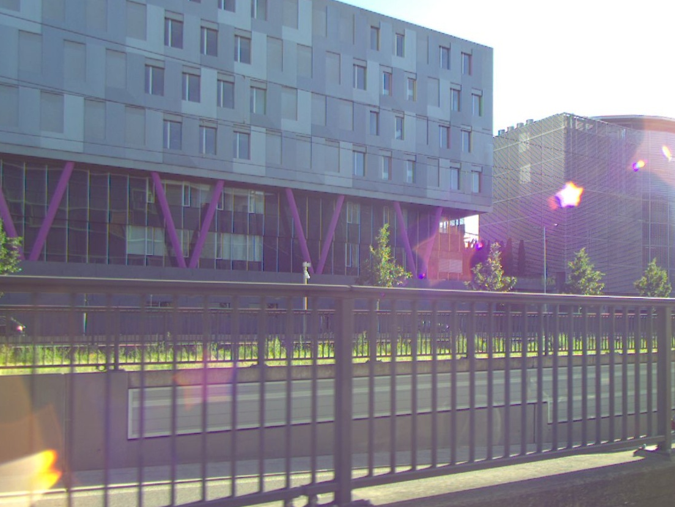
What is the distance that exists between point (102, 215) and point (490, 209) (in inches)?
1875

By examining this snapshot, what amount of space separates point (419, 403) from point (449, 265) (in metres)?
49.9

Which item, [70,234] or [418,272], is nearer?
[70,234]

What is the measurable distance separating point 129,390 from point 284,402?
2.71m

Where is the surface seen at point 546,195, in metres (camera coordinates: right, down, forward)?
(23.53, -6.25, 67.73)

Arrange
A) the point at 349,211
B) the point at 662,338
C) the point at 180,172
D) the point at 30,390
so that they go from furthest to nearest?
the point at 349,211 → the point at 180,172 → the point at 30,390 → the point at 662,338

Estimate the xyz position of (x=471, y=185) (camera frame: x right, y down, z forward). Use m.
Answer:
(13.91, -6.67, 62.56)

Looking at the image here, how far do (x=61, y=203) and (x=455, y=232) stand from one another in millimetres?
36352

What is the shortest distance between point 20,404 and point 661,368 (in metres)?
8.64

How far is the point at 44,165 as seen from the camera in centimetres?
4324

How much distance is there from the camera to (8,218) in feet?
135

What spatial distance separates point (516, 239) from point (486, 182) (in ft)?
34.7

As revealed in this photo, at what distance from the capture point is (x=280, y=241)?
2045 inches

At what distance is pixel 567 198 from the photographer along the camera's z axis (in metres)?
67.9

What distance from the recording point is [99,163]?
147ft

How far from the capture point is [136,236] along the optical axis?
152ft

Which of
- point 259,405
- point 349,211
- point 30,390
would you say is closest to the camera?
point 30,390

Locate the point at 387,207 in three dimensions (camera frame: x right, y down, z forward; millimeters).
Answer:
(5237, -4499, 62596)

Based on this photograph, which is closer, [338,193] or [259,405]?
[259,405]

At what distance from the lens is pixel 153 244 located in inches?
1839

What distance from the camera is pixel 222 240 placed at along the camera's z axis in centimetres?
4961

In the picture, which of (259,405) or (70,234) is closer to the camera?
(259,405)

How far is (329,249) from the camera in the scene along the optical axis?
178ft
